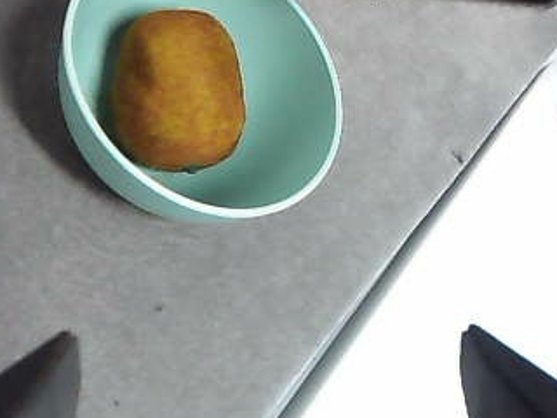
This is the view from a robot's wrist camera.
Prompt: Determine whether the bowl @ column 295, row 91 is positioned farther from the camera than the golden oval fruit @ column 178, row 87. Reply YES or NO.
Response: YES.

